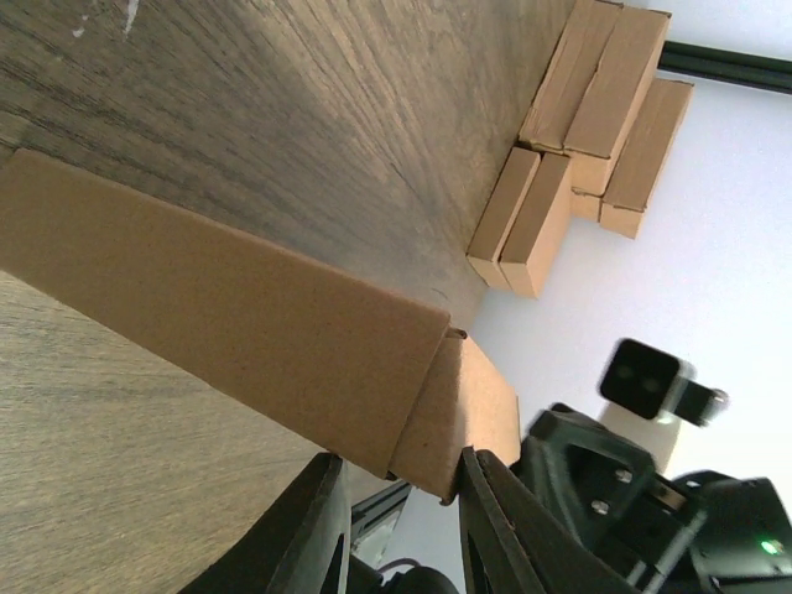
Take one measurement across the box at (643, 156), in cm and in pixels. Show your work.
Real size ~ 19.6 cm
Edge pixels: (614, 230), (673, 82)
Size in pixels = sqrt((673 - 614)**2 + (230 - 82)**2) = 159 px
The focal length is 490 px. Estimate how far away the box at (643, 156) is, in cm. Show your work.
Depth = focal length * real size / size in pixels = 490 * 19.6 / 159 = 60.4 cm
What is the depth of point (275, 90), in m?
0.205
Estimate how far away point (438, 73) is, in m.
0.330
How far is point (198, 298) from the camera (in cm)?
10.0
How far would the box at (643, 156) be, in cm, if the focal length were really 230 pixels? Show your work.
Depth = focal length * real size / size in pixels = 230 * 19.6 / 159 = 28.4 cm
